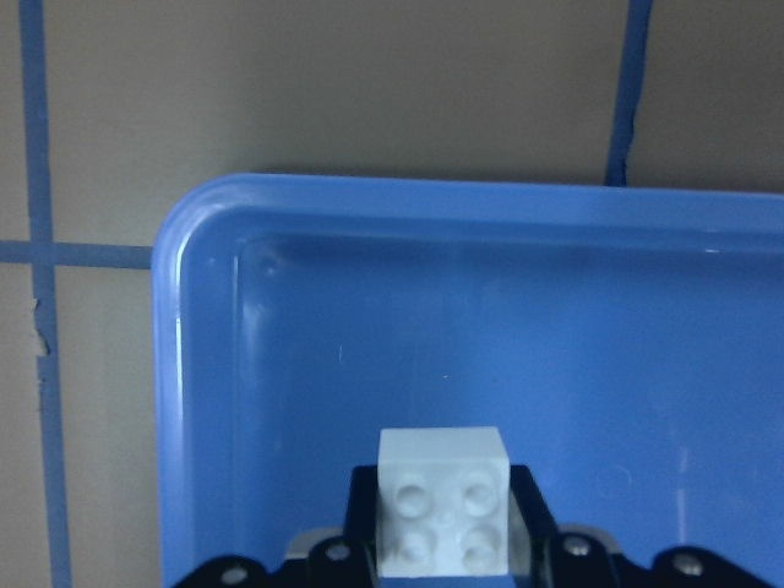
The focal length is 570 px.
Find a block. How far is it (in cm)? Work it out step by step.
Location: (442, 526)
Edge pixels: (380, 502), (507, 502)
Span in pixels = 507 − 380 = 127 px
Real span ≈ 3.1 cm
Depth = focal length × real span ÷ span in pixels = 570 × 3.1 ÷ 127 = 13.9 cm
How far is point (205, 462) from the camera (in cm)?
24.1
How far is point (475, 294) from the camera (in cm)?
24.5
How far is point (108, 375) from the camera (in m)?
0.255
